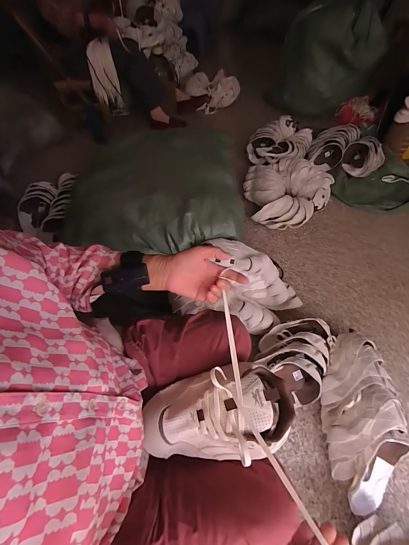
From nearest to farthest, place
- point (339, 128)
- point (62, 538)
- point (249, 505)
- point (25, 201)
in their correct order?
point (62, 538)
point (249, 505)
point (25, 201)
point (339, 128)

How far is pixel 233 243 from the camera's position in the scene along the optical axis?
2.752 feet

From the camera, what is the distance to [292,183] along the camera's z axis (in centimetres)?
119.8

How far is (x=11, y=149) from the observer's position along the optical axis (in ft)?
4.292

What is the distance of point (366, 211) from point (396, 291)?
44.1 cm

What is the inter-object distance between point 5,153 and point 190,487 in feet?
5.409

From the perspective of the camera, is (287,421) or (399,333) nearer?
(287,421)

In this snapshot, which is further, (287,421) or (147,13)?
(147,13)

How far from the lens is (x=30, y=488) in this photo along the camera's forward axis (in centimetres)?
18.8

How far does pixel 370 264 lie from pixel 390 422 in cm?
67.7

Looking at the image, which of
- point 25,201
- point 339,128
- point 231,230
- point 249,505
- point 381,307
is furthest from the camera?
point 339,128

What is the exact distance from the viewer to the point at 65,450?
229mm

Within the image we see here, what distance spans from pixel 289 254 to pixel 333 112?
1.074m

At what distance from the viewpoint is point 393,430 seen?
0.619 meters

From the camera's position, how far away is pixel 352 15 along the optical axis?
118.4cm

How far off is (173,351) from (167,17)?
5.773 feet

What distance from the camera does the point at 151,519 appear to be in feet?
1.086

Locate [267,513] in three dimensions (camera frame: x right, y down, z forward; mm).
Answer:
(85, 325, 337)

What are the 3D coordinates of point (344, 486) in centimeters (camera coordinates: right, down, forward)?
(37.7, 57.5, 67.1)

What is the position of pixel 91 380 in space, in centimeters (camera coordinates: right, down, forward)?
(-12.6, 12.0, 27.8)

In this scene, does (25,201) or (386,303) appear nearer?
(386,303)

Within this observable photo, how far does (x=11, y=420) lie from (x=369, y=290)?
1169mm

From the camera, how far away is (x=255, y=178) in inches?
46.73
